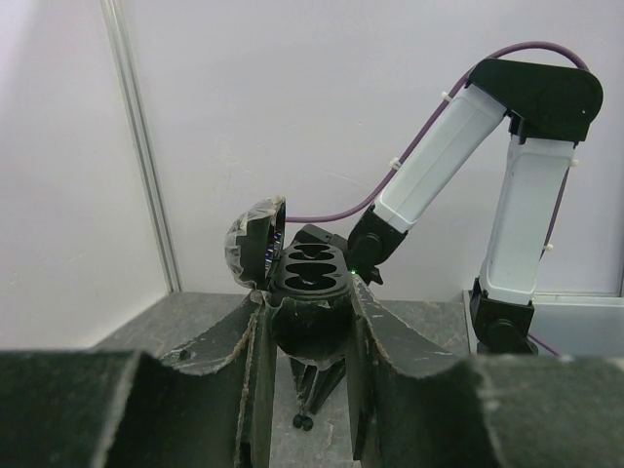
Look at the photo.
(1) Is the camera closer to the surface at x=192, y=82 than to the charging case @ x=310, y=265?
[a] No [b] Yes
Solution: [a]
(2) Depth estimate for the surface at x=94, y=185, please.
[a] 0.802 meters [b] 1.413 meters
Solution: [a]
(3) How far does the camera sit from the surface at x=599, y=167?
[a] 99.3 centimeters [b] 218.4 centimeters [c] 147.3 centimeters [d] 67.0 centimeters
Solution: [d]
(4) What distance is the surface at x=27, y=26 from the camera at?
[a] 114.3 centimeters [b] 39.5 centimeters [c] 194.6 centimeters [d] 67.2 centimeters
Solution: [d]
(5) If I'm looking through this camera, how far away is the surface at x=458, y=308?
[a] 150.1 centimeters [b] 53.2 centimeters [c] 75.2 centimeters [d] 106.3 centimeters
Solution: [c]
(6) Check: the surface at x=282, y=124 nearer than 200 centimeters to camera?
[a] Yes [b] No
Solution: [a]
